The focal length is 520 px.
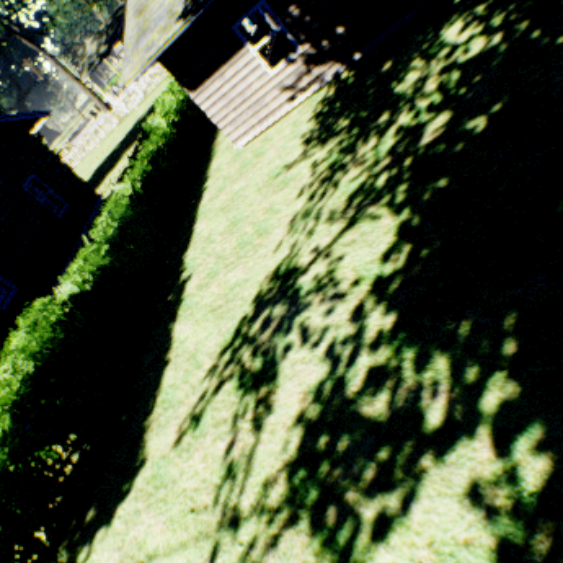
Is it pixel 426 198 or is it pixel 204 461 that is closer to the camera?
pixel 204 461

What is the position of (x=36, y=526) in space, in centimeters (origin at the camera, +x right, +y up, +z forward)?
(-360, -360, 724)

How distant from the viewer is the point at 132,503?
24.3ft

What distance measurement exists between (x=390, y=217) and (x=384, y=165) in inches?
60.3

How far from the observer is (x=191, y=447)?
7.40 metres

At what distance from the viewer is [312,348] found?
23.5ft

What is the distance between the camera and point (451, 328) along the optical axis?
19.4 ft

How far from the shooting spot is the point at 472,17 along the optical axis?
1073 centimetres

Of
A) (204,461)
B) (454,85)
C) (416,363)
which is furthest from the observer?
(454,85)

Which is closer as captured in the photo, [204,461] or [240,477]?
[240,477]

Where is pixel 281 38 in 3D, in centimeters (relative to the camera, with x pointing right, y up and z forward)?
(-10, 965, 2087)

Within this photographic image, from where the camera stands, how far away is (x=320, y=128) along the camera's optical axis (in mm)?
12180

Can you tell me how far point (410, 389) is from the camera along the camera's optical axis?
571cm

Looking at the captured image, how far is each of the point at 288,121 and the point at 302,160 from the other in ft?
9.52

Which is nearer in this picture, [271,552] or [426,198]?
[271,552]

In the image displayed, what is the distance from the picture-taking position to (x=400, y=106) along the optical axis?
1021 centimetres

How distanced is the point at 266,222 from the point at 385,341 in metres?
4.99

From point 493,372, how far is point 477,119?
4.52 metres

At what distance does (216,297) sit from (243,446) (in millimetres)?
3824

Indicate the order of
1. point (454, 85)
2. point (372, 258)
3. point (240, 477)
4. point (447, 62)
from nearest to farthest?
point (240, 477) < point (372, 258) < point (454, 85) < point (447, 62)

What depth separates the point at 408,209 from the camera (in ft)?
25.8

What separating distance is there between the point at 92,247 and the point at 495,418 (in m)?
9.96

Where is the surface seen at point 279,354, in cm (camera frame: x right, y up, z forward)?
(-6, -104, 752)
